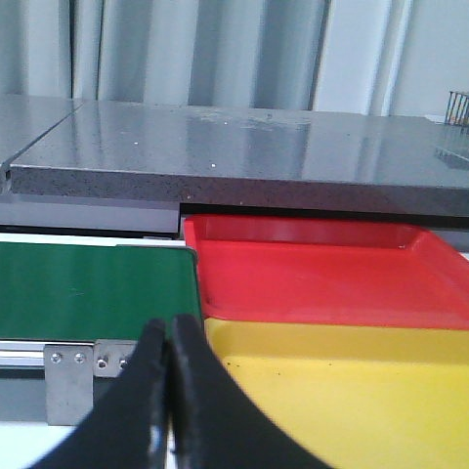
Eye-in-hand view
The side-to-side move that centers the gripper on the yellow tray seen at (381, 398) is 164 mm to the right.
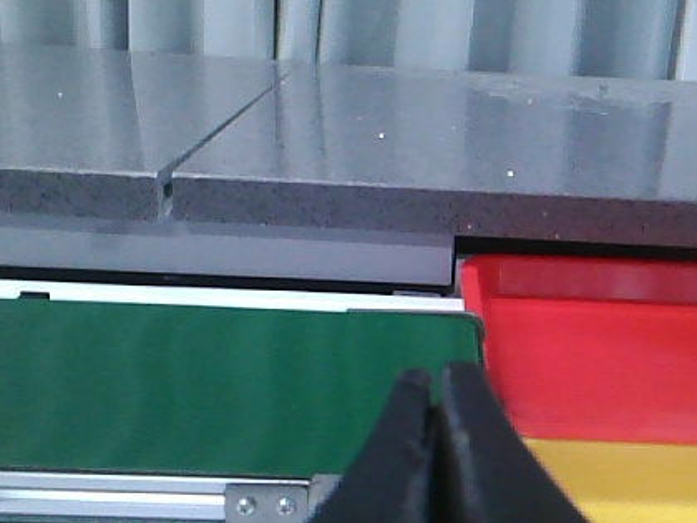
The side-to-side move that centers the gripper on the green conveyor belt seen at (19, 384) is 198 mm to the left.
